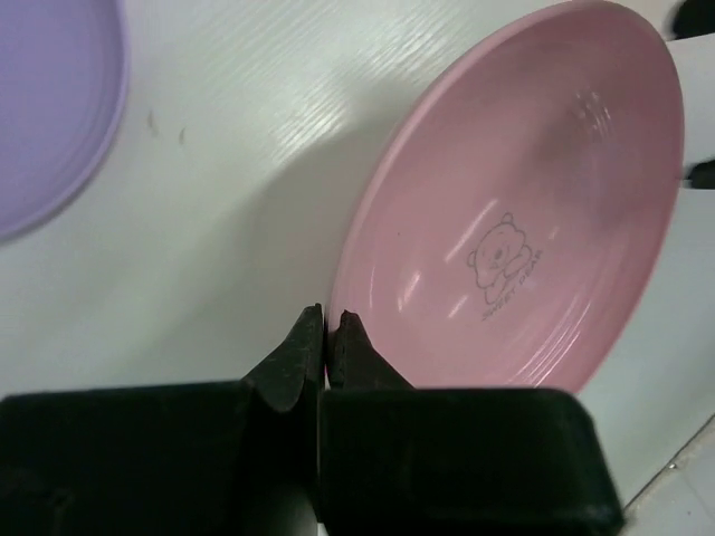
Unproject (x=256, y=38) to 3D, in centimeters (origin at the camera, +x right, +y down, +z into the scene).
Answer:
(-5.8, -12.7, 24.0)

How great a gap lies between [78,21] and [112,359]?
17.7 cm

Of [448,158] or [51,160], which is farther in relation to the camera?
[51,160]

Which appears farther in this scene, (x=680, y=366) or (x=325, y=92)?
(x=680, y=366)

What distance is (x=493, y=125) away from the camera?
158 mm

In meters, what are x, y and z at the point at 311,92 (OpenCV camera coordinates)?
(-0.029, -0.102, 0.253)

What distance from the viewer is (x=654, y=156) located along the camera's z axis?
0.196m

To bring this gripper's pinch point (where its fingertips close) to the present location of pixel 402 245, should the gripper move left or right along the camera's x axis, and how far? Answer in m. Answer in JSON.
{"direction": "right", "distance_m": 0.022}

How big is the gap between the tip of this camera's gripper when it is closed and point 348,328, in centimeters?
2.7

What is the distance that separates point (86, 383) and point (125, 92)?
0.533 ft

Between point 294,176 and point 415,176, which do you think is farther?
point 294,176

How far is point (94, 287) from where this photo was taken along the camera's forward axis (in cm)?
24.1

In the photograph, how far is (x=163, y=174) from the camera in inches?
9.44

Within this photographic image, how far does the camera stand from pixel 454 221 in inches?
6.78

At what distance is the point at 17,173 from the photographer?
217 millimetres

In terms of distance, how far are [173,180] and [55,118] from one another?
6.1 cm

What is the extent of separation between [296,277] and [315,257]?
0.017 m

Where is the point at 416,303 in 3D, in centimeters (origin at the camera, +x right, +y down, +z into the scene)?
(2.2, 1.4, 17.5)

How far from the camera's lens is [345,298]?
0.138m

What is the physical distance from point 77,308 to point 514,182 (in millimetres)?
236

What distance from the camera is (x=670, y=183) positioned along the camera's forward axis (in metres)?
0.202

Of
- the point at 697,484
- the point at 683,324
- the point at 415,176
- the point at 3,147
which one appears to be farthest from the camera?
the point at 697,484

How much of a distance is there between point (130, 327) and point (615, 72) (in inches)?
10.48

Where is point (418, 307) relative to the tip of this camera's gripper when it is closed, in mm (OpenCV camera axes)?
(30, -3, 27)

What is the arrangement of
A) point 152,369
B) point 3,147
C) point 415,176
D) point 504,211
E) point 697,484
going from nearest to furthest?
point 415,176
point 504,211
point 3,147
point 152,369
point 697,484

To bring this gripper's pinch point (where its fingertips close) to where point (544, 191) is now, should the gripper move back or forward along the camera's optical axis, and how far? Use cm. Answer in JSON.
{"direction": "forward", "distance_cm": 4.1}

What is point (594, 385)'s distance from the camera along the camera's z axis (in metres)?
0.353
